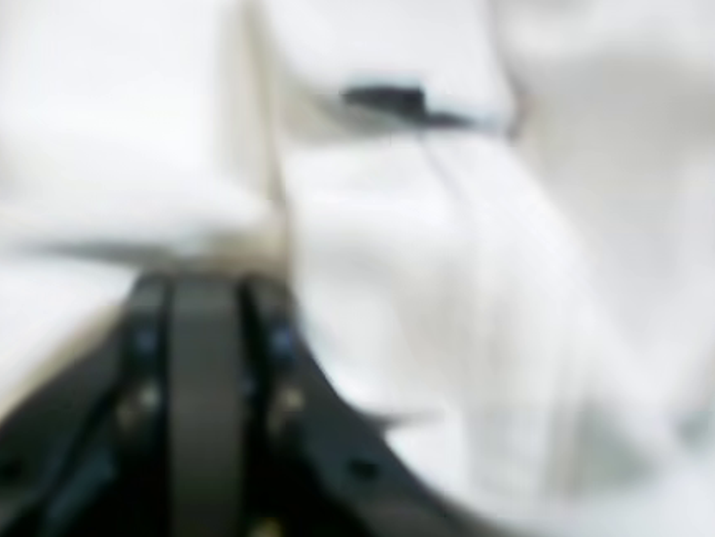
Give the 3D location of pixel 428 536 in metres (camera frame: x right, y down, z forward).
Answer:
(0.006, 0.023, 0.077)

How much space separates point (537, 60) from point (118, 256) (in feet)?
0.236

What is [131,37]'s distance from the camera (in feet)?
0.453

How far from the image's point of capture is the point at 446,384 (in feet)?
0.435

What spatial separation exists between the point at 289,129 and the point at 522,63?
0.038m

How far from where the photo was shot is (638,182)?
0.149 m

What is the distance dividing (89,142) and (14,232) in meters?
0.017

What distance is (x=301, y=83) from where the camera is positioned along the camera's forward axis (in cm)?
14.0

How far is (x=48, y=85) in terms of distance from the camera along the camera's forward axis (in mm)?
132

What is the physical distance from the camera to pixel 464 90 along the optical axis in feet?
0.477

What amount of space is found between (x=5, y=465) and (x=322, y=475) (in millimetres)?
31

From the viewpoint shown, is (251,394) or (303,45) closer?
(251,394)

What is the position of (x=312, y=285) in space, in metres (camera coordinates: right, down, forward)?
(-0.007, 0.003, 0.132)

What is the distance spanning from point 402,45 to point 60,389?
3.07 inches

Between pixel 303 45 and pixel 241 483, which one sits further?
pixel 303 45

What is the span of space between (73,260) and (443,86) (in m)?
0.062

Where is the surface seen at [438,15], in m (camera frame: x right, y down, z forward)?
(0.011, -0.038, 0.148)

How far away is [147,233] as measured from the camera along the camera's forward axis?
129 mm

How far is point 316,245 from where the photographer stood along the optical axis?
0.436ft

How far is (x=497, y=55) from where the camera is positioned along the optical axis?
5.93 inches
